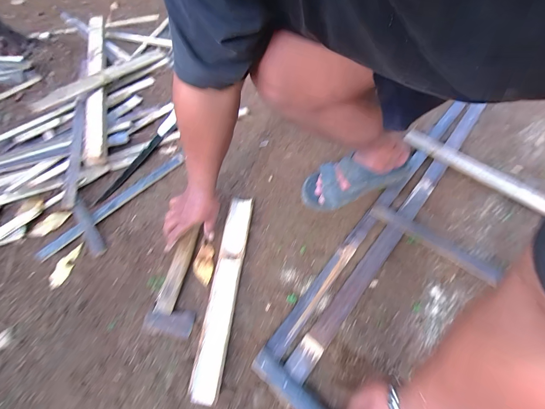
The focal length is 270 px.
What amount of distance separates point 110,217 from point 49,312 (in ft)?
0.778

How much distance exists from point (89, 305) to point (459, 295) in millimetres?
749

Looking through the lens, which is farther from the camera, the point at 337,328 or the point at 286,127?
the point at 286,127

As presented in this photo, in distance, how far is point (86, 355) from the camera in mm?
520

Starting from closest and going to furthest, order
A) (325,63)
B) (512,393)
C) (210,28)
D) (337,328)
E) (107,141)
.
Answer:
(512,393)
(210,28)
(325,63)
(337,328)
(107,141)

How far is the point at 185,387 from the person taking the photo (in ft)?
1.554

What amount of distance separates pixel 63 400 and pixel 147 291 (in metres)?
0.214

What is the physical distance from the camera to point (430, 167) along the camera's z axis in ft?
2.350

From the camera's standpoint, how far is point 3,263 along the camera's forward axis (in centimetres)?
63.9

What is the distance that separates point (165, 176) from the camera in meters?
0.767

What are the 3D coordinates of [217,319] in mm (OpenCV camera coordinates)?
(-105, 221, 521)

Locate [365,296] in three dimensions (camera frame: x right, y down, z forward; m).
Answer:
(0.185, 0.183, 0.541)

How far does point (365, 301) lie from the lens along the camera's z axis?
53.7cm

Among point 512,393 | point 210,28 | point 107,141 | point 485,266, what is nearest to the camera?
point 512,393

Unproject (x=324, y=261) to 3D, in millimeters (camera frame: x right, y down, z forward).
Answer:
(115, 125, 599)

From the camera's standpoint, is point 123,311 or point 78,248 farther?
point 78,248

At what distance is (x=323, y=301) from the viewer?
54.2cm

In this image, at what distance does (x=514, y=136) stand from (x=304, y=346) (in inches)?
33.33

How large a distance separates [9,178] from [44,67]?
1.381ft

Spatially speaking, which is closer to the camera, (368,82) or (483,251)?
(368,82)

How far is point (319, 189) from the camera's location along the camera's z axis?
678mm

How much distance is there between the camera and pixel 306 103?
38.0 cm

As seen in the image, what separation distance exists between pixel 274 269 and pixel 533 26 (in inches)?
20.84
